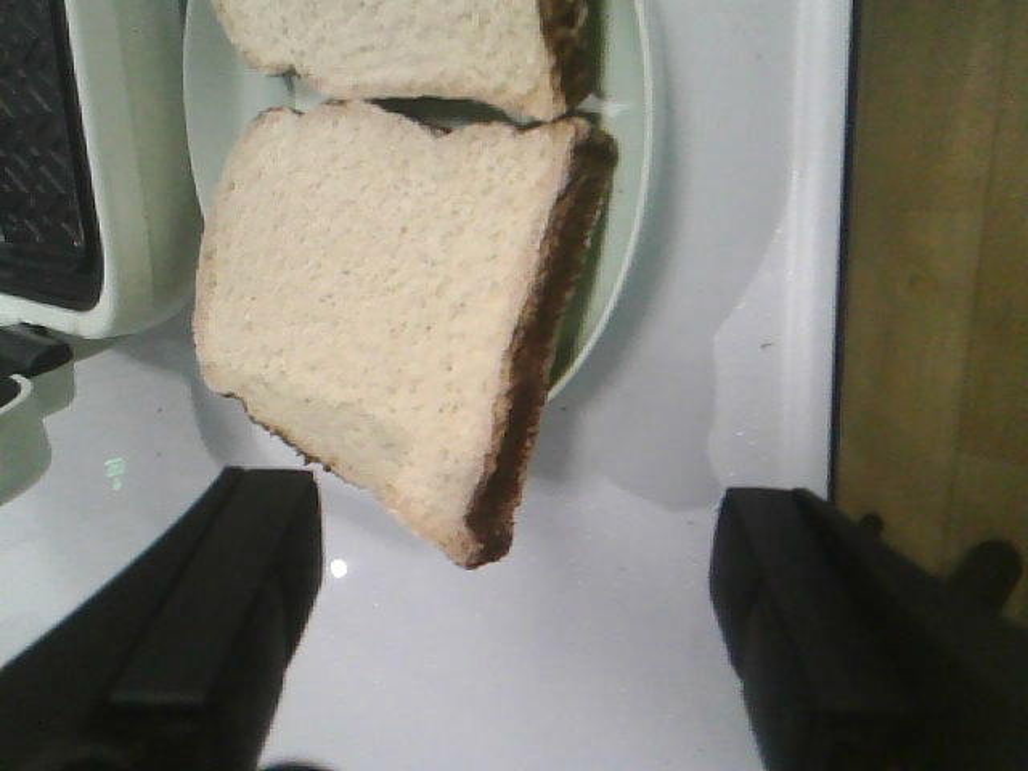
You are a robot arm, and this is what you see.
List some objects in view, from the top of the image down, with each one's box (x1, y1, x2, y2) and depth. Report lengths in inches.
white bread slice: [214, 0, 593, 120], 7.0 in
light green plate: [183, 0, 662, 398], 10.6 in
white bread slice: [194, 103, 615, 567], 8.2 in

